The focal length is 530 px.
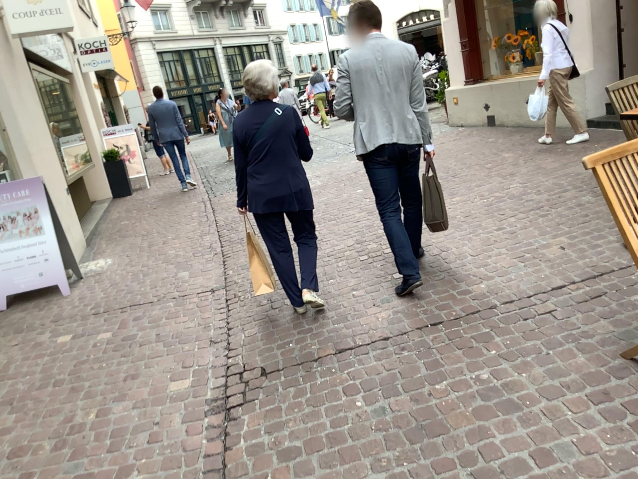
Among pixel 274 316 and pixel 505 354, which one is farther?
pixel 274 316

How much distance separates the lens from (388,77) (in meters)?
3.16

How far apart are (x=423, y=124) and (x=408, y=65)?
0.38 metres

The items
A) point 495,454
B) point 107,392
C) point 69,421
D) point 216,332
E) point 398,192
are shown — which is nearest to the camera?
point 495,454

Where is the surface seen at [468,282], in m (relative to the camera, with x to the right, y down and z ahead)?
(0.98, 0.26, 3.31)

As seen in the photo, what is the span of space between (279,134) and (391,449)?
1.81m

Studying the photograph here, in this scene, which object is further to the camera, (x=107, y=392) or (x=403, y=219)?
(x=403, y=219)

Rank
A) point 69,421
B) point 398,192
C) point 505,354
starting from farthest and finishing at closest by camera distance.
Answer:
1. point 398,192
2. point 69,421
3. point 505,354

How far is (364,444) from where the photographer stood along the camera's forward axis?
2.18m

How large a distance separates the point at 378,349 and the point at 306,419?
0.61m

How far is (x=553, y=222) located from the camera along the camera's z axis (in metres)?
3.90

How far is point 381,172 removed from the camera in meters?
3.34

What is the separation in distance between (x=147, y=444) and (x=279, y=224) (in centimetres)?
149

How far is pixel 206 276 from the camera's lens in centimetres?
469

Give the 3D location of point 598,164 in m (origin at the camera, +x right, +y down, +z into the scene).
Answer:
(1.15, -0.30, 2.13)

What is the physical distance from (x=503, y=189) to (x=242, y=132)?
2.82 meters

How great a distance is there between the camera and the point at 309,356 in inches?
116

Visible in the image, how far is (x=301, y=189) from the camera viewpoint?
3209mm

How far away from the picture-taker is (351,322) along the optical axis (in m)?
3.22

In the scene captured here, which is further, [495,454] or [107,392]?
[107,392]

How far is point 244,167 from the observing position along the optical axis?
322cm

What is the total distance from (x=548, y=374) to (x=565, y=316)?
51cm

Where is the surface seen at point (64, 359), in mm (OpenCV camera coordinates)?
(-1665, 800, 3535)
